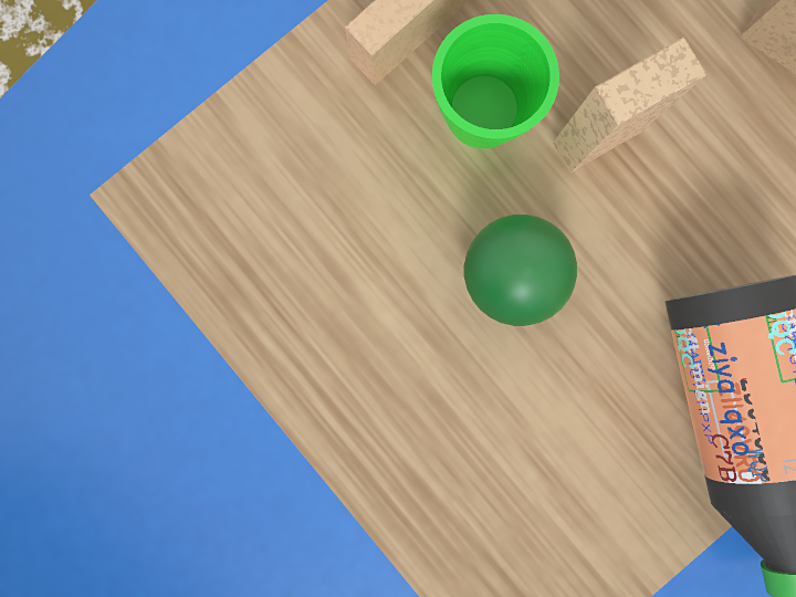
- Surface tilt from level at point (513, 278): 21°
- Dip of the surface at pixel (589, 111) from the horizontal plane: 90°
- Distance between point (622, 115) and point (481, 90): 10.3 centimetres
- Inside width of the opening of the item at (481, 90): 5.2 centimetres
